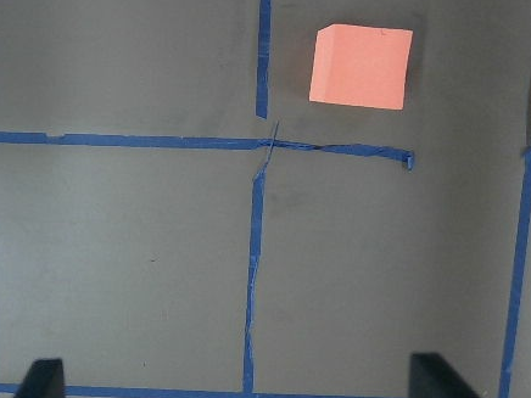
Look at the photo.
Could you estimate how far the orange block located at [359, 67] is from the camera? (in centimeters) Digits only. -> 42.3
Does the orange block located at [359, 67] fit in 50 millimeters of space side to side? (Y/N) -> N
